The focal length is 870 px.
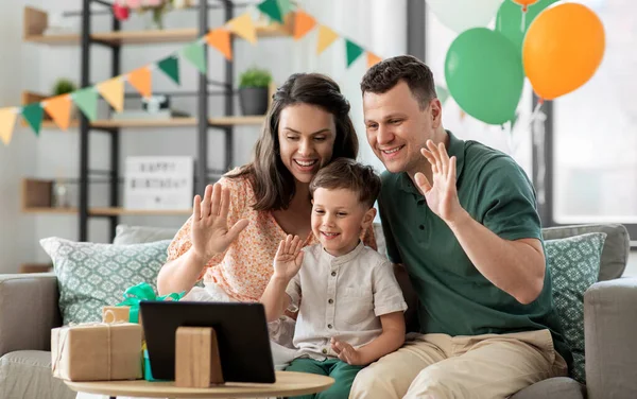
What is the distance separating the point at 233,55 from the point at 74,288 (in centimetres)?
221

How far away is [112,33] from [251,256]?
263cm

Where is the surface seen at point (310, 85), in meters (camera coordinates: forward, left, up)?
(2.31, 0.02, 0.30)

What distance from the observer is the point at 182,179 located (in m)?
4.46

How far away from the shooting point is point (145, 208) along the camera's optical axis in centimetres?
452

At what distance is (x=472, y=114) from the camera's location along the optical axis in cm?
324

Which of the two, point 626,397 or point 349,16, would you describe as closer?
point 626,397

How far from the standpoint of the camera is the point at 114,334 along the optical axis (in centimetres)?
162

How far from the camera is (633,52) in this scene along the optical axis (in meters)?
4.04

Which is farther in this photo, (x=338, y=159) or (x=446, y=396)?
(x=338, y=159)

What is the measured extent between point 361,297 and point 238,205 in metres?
0.44

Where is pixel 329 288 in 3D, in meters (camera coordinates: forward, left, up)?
(2.17, -0.03, -0.22)

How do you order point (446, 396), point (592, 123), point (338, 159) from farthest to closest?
point (592, 123) → point (338, 159) → point (446, 396)

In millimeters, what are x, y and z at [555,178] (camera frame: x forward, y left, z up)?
(4172, -1132, 99)

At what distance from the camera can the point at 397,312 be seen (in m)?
2.15

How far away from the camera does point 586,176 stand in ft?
13.5

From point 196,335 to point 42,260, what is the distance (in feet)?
12.0

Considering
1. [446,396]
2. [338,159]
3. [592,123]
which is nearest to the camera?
[446,396]

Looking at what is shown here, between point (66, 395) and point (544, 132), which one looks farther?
point (544, 132)

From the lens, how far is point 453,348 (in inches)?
82.7

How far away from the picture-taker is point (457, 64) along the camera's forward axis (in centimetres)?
321

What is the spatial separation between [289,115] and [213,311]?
878 millimetres

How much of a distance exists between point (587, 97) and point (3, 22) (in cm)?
308
